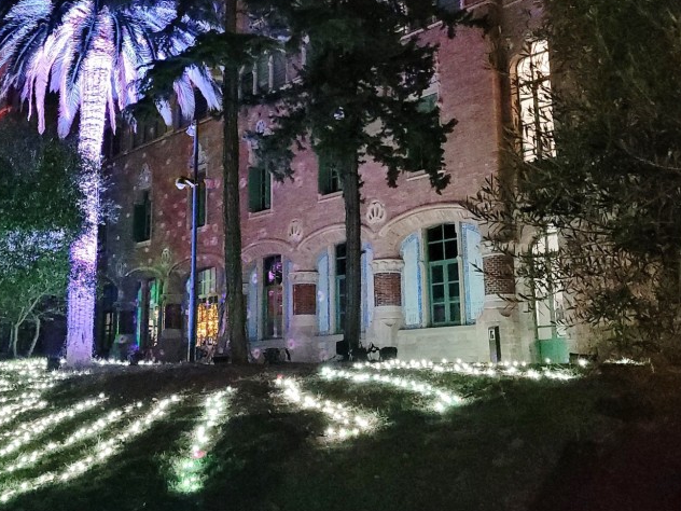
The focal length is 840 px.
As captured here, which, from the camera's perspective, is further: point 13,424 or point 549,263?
point 13,424

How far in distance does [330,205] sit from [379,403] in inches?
525

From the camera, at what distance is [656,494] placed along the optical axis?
6.66 metres

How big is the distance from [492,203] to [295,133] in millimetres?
8133

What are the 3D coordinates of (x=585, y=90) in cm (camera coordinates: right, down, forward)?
(212, -144, 745)

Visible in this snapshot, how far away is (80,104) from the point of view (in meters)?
24.3

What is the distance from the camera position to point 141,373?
629 inches

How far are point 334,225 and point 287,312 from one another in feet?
10.8

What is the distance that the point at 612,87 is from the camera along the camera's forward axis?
7.00 meters

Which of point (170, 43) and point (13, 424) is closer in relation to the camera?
point (13, 424)

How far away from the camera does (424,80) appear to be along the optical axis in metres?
16.7

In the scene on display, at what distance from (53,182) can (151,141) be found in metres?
11.9

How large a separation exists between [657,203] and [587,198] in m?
0.61

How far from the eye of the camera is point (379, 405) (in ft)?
34.2

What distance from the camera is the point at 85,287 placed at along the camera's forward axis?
2209cm

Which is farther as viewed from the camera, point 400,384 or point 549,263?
point 400,384

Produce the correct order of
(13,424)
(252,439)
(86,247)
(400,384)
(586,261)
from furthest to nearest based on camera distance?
1. (86,247)
2. (13,424)
3. (400,384)
4. (252,439)
5. (586,261)

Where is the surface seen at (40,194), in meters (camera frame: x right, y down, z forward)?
(-7.00, -1.41, 18.97)

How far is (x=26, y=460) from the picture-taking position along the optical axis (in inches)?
437

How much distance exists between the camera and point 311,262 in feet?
78.7

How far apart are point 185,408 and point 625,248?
750cm

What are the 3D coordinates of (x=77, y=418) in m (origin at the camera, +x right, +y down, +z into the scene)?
(-4.28, 2.66, 13.44)

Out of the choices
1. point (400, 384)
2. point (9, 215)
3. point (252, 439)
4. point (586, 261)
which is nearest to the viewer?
point (586, 261)
